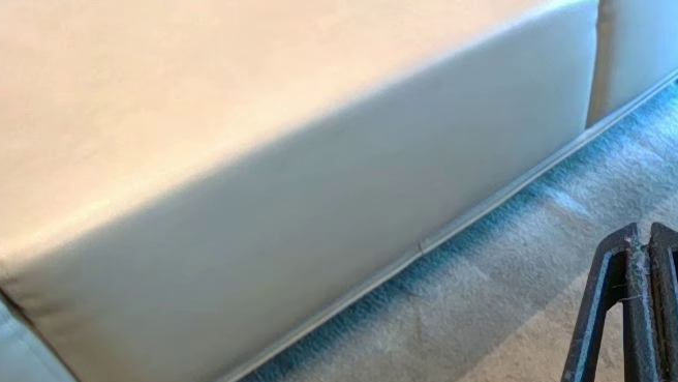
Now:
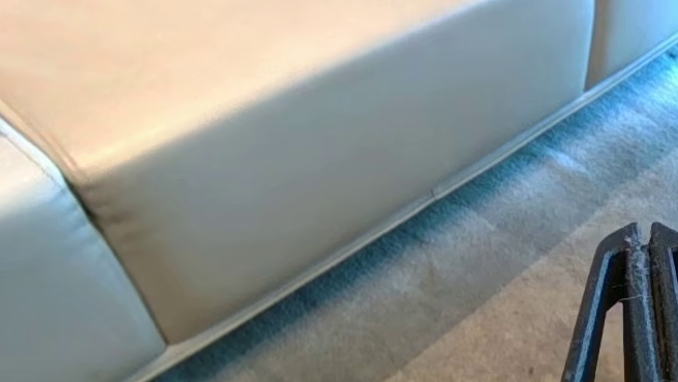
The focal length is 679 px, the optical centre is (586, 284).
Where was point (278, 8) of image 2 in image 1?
[242, 59]
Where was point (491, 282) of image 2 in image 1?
[483, 339]
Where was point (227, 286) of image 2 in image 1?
[185, 367]
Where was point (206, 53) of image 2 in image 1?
[156, 114]
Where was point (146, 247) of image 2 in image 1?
[85, 337]
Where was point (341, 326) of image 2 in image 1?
out of view
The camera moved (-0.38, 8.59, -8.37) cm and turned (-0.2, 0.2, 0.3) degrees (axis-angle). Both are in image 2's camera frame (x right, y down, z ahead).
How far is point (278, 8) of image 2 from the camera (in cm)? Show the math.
In image 1: (242, 59)
Lens distortion: small
With the camera's turn undone = (242, 59) rotated by (0.2, -0.2, -0.3) degrees = (237, 58)
Shift in y = 58 - 8 = 50 px
Pixels from centre = 58 - 284 = -226 px
Depth = (focal length * move down - pixels from centre * move ahead) / shift = (679 * 8.59 - (-226) * (-8.37)) / 50 = (5832.61 - 1891.62) / 50 = 3940.99 / 50 = 78.8 cm
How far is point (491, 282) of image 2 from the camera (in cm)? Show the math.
In image 1: (483, 339)
Lens distortion: small
With the camera's turn undone = (483, 339) rotated by (0.2, -0.2, -0.3) degrees = (481, 337)
Shift in y = 337 - 282 = 55 px
Pixels from centre = 337 - 284 = 53 px
Depth = (focal length * move down - pixels from centre * move ahead) / shift = (679 * 8.59 - 53 * (-8.37)) / 55 = (5832.61 - (-443.61)) / 55 = 6276.22 / 55 = 114.1 cm
